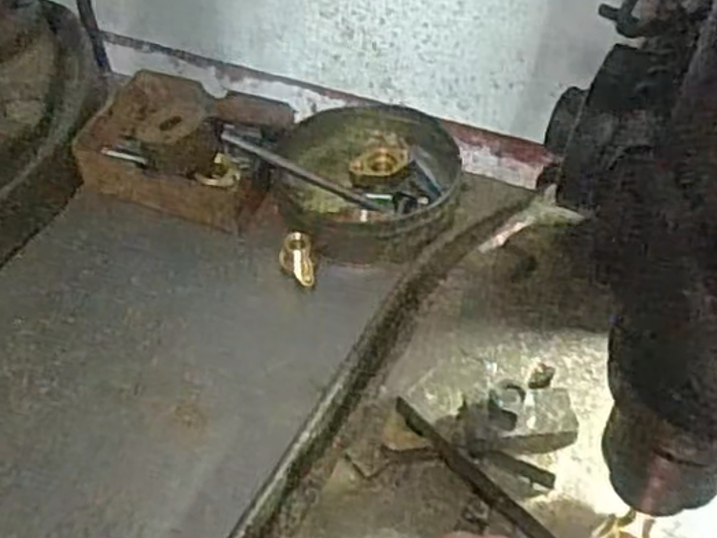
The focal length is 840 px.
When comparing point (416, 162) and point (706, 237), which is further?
point (416, 162)

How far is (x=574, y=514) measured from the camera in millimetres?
452

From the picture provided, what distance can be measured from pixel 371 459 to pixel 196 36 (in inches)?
51.46

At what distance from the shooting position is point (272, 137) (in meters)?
0.724

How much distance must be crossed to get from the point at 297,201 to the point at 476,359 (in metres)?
0.259

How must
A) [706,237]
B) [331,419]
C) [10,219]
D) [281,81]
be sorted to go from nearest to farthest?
[706,237] → [331,419] → [10,219] → [281,81]

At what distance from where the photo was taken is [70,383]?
63.8cm

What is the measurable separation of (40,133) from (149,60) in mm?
1021

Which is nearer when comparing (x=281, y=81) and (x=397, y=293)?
(x=397, y=293)

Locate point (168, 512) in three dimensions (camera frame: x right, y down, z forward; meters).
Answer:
(-0.127, 0.161, 0.559)

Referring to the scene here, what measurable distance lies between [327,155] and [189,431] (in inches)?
12.14

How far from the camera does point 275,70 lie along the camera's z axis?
160.2 cm

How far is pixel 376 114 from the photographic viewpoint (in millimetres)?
789

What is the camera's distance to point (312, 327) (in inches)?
26.09

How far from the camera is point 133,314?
0.671m

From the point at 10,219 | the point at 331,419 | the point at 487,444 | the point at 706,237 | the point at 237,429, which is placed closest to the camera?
the point at 706,237

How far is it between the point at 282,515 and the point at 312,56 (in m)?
1.142

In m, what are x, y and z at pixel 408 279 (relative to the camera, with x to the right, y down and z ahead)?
(0.035, 0.007, 0.625)

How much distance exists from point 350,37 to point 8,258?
89.3cm

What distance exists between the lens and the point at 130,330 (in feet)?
2.170

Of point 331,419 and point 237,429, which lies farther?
point 237,429

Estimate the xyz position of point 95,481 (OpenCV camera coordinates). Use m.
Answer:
(-0.184, 0.147, 0.579)

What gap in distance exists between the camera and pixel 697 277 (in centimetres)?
27.0
